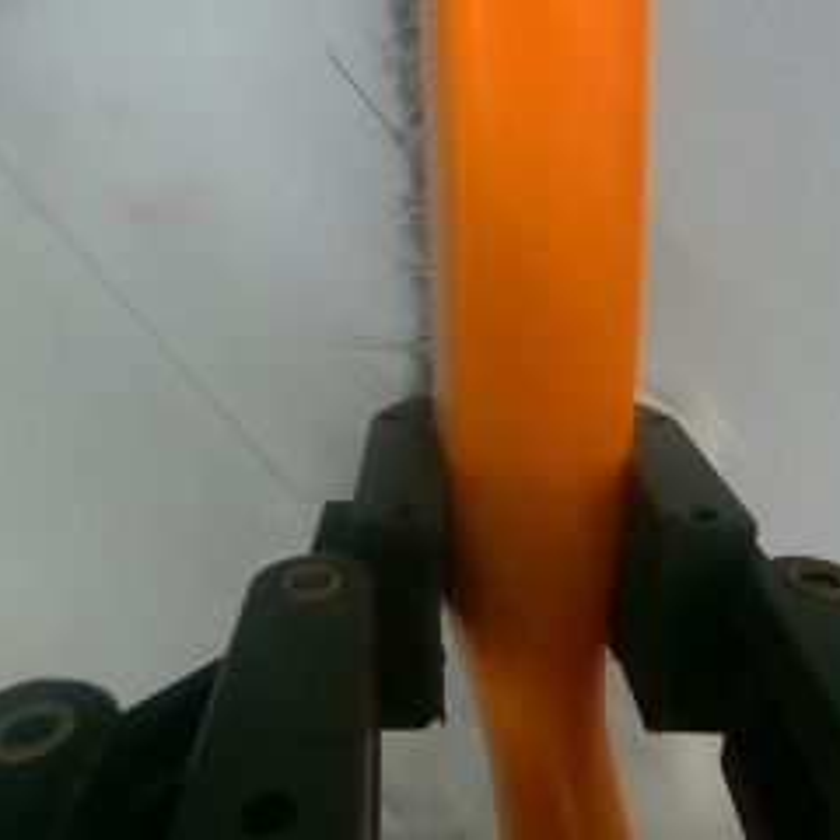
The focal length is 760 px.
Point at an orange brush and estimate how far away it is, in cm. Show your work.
Location: (533, 264)
Opposite edges: (435, 420), (631, 420)
Size in pixels = 631 - 435 = 196 px
Actual size: about 2.3 cm
Distance from the camera = focal length * actual size / size in pixels = 760 * 2.3 / 196 = 8.9 cm
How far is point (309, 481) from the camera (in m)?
0.16
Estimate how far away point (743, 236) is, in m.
0.14
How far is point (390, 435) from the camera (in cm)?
9.7
